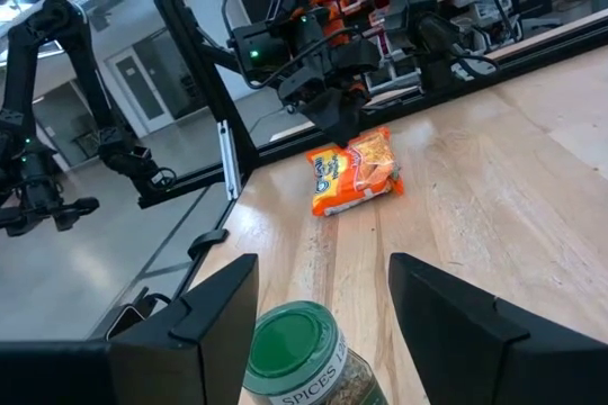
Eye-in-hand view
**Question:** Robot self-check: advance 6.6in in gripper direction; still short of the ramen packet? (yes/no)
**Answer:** Yes

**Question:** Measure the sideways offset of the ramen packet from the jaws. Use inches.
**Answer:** right: 2.8

